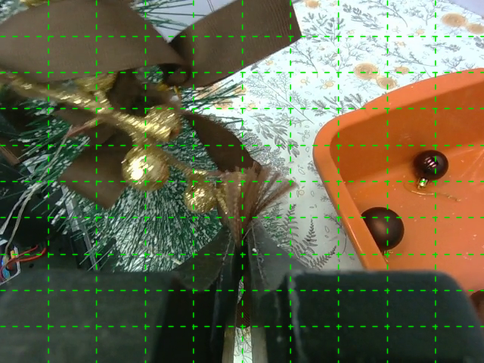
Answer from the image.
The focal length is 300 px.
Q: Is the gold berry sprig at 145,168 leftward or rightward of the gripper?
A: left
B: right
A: A
